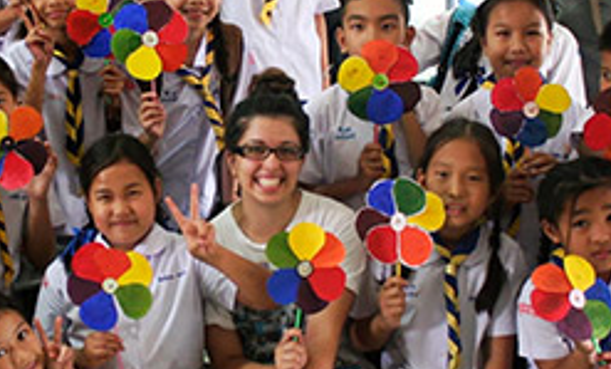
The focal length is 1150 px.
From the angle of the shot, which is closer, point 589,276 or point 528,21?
point 589,276

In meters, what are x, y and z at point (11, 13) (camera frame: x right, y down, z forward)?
(-0.78, -0.45, 3.01)

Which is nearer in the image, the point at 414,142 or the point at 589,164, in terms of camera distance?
the point at 589,164

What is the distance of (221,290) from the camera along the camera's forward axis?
2.53 m

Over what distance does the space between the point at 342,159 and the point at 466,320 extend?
0.60 m

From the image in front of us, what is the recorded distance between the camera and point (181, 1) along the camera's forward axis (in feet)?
9.88

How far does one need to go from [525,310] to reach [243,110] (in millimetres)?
756

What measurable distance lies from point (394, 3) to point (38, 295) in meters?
1.15

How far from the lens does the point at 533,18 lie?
2815 mm

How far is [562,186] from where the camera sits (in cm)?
239

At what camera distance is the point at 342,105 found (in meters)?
2.95

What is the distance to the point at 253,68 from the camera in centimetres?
344

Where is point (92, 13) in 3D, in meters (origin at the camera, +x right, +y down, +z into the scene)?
(-0.50, -0.40, 2.67)

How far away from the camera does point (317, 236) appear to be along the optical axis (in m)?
2.21

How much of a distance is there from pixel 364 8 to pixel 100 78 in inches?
27.7

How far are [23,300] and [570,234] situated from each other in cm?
133

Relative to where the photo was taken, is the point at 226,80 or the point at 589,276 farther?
the point at 226,80

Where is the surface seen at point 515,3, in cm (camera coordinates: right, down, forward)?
(50, -43, 282)

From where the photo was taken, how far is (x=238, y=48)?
333 centimetres

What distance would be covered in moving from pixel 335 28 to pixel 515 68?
1.04 m

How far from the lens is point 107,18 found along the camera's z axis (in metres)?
2.68
